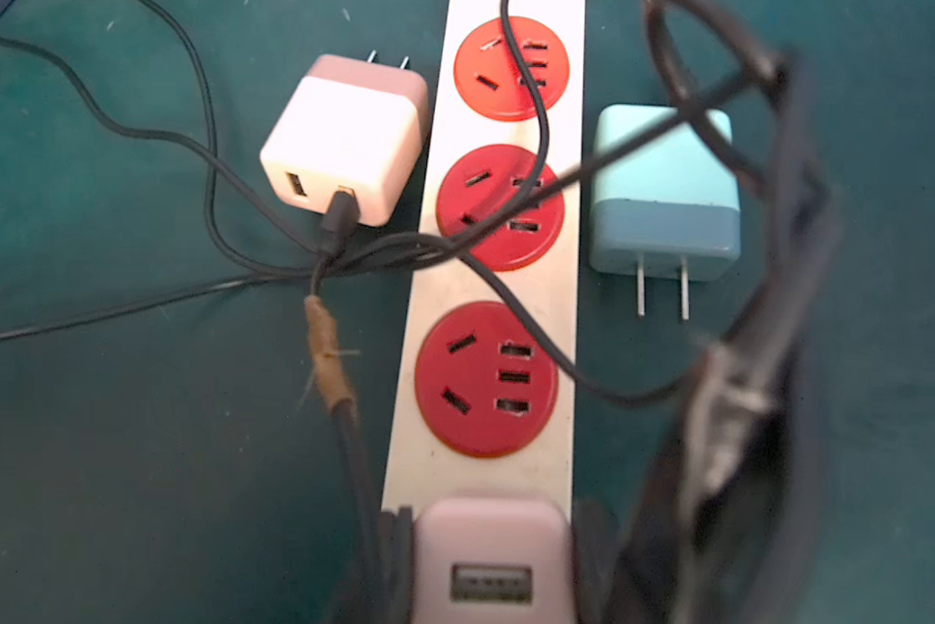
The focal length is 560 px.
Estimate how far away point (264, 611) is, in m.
0.159
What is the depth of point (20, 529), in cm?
17.1
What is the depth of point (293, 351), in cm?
18.5
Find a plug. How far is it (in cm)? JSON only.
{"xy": [344, 141], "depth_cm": 17.7}
